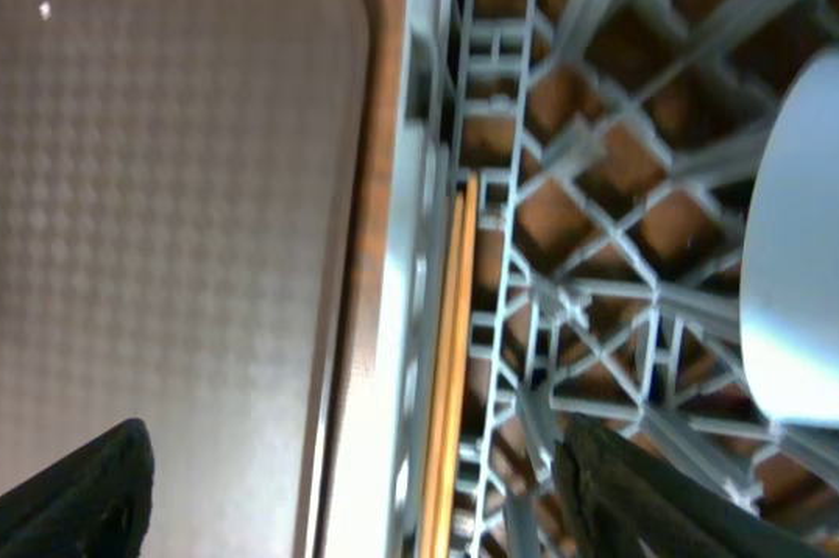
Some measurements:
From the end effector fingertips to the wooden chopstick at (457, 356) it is fifteen centimetres.
